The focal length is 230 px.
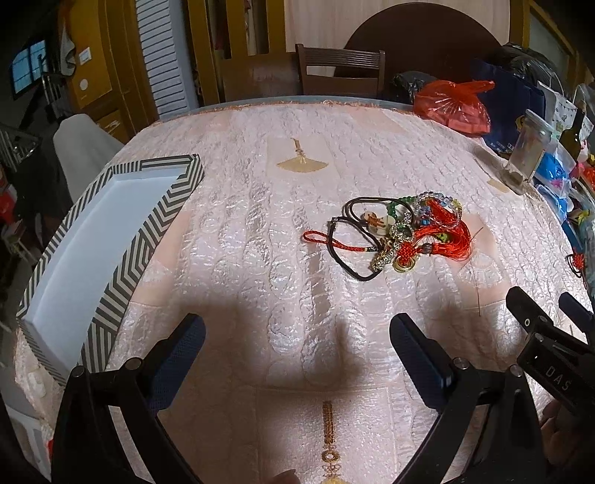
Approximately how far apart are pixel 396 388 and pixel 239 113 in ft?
1.965

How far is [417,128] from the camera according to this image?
0.426 m

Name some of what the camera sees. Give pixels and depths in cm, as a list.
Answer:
- striped box [112,261]: 21.4 cm
- desk [260,223]: 24.3 cm

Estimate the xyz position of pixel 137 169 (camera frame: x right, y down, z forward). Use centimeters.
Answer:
(-27.7, -13.9, 30.6)

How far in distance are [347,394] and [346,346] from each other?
39mm

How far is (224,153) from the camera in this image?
34.8 cm

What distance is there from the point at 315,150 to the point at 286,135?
0.079 metres

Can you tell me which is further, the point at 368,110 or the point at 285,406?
the point at 368,110

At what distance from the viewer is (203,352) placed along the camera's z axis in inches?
6.30

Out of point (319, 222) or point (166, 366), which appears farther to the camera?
point (319, 222)

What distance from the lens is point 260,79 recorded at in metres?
0.805

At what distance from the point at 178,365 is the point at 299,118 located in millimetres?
490

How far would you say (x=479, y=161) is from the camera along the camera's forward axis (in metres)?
0.352

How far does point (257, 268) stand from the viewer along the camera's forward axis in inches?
8.25

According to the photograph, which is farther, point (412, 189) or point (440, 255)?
point (412, 189)

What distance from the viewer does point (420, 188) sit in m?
0.282

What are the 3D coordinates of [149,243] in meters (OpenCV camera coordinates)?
(-0.160, -0.008, 0.209)

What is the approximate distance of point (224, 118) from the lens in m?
0.465
